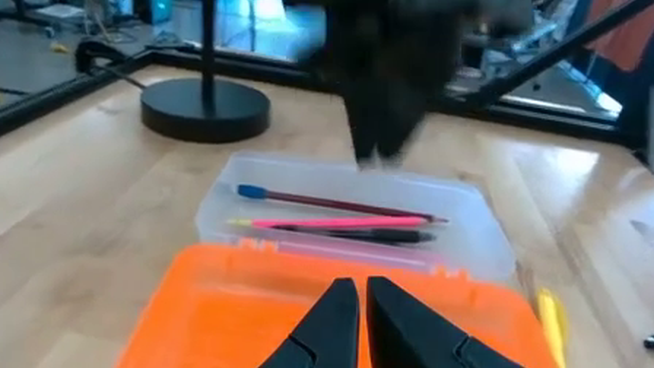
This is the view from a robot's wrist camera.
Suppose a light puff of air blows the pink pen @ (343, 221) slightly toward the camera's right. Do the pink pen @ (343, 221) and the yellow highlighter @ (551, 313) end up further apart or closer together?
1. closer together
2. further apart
1
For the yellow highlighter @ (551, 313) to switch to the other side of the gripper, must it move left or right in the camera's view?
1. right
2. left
2
